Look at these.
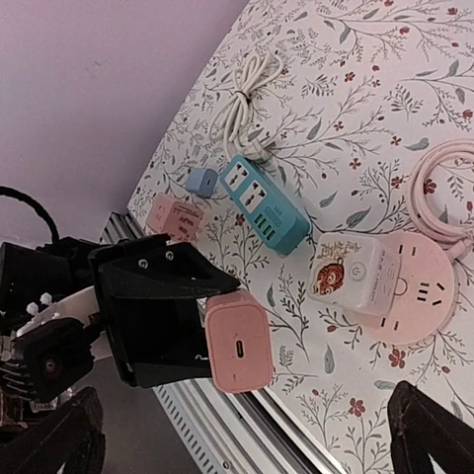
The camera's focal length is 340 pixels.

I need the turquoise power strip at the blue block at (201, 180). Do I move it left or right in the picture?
left
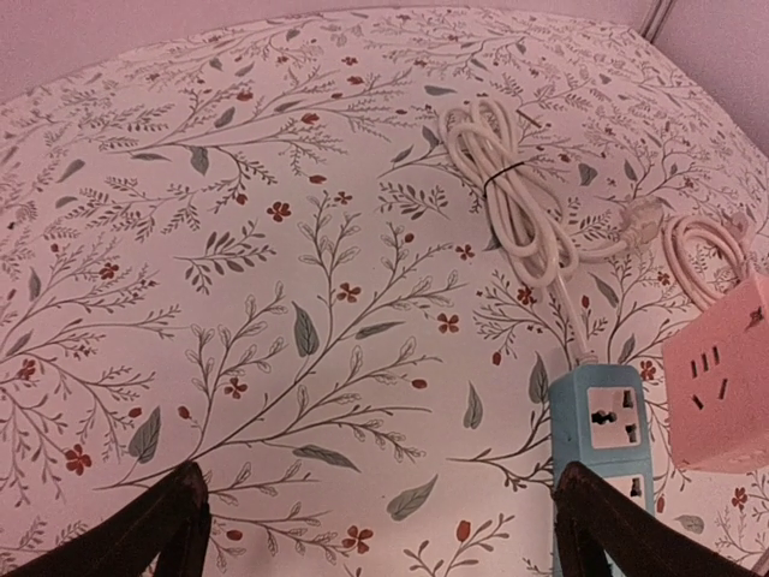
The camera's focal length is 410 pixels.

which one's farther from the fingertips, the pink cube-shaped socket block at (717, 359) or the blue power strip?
the blue power strip
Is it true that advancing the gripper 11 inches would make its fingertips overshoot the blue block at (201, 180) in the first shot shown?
nope
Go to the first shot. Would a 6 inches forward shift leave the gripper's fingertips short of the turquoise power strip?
yep
